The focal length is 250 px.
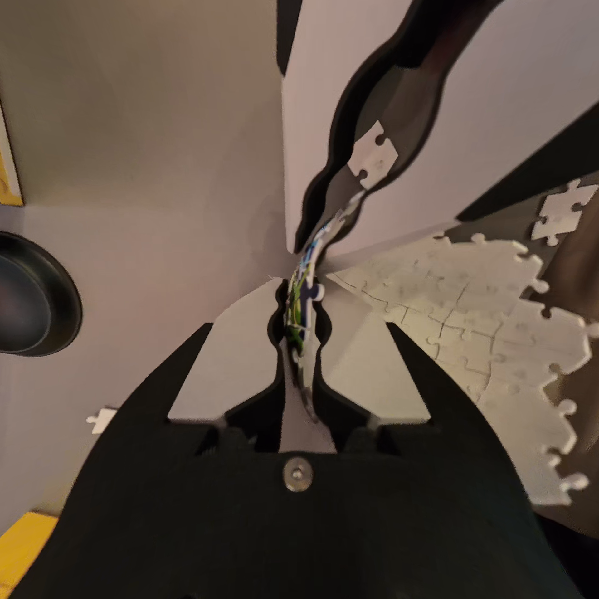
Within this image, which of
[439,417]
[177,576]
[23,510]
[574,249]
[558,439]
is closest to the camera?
[177,576]

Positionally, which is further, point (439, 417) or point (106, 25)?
point (106, 25)

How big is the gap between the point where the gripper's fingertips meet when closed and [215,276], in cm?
6.6

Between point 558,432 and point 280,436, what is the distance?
177mm

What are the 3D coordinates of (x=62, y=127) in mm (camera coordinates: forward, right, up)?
(146, -138, 100)

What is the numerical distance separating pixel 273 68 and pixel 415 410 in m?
0.177

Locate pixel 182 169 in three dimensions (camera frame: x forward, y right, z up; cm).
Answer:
(15.3, -7.2, 7.9)

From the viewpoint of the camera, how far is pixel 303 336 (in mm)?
96

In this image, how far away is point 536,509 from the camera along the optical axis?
24.7cm

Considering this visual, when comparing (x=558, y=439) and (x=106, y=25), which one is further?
(x=106, y=25)

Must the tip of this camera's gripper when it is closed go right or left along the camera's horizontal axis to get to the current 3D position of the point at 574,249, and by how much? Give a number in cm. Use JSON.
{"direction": "right", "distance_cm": 20.2}

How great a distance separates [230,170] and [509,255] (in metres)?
0.162

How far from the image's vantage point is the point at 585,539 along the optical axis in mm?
261

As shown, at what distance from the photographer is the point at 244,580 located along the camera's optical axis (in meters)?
0.037

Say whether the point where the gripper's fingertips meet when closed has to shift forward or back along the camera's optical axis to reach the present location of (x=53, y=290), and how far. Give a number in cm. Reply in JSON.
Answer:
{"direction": "forward", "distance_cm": 2.4}

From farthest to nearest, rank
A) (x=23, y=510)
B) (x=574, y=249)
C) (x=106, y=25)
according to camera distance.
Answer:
(x=23, y=510) > (x=574, y=249) > (x=106, y=25)

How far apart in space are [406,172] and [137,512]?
0.307 ft

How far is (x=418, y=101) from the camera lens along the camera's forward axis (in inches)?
5.61

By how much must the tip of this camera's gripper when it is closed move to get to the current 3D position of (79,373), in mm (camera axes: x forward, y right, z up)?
(53, -172, -68)

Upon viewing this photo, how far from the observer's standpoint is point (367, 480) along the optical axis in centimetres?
4.8

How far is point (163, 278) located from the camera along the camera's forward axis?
0.571 feet

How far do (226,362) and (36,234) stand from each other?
0.602ft

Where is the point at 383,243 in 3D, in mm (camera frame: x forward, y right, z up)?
(83, 28, 19)

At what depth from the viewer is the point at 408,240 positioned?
0.261ft

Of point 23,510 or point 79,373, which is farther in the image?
point 23,510

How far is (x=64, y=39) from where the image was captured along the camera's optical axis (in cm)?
13.3

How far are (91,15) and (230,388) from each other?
20.3 centimetres
